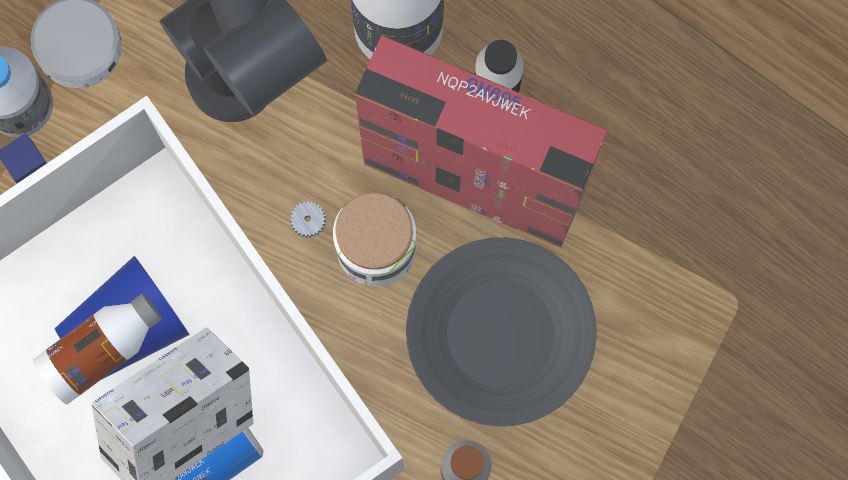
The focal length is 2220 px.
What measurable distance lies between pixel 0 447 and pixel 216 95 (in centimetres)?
39.6

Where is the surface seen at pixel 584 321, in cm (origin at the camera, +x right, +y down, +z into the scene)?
(15.3, 7.8, 212.0)

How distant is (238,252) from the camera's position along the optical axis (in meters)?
2.148

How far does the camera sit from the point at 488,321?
2.136 m

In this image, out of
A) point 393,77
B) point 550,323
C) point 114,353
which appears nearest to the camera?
point 393,77

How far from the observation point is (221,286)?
2.142 m

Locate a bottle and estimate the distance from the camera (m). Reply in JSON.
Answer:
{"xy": [96, 347], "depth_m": 2.000}

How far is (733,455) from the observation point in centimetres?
211.8

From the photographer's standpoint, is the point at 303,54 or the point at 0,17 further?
the point at 0,17

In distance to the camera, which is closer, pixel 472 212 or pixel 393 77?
pixel 393 77

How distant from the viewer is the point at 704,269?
7.048 ft

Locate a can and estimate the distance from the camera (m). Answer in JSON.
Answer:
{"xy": [76, 42], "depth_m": 2.150}

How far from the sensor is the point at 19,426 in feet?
6.955

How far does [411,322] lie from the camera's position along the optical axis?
2116mm

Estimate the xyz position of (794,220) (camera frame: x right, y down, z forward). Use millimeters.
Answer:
(360, -19, 2156)

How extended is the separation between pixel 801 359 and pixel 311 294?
1.561 ft

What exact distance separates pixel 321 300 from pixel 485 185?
0.756 feet

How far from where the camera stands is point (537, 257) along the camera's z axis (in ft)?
6.990

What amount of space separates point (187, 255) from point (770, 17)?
39.99 inches
